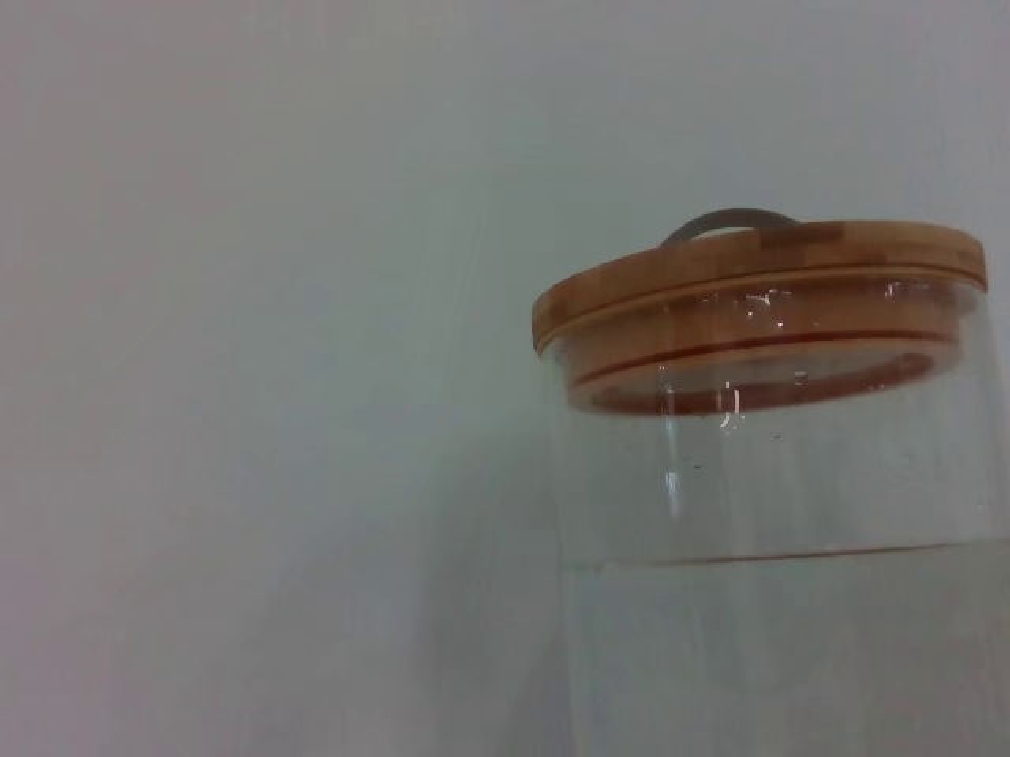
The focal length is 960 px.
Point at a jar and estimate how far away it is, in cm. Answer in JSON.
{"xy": [777, 417], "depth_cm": 30.6}
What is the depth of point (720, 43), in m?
0.492
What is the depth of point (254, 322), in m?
0.431
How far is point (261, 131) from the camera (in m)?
0.454
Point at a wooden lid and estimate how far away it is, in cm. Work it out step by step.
Pixel: (829, 248)
Endpoints: (533, 307), (979, 244)
Size in pixels = √((979 − 533)² + (307 − 244)²) = 450 px
Real size ≈ 13.6 cm
Depth = focal length × real size ÷ size in pixels = 960 × 13.6 ÷ 450 = 29.0 cm
